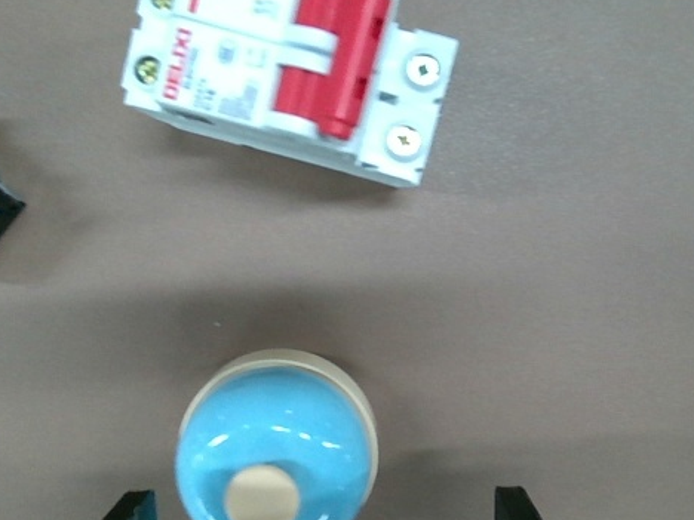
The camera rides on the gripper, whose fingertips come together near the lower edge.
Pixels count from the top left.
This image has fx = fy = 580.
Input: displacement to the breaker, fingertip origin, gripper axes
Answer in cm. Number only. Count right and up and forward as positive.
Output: 0, 11, -4
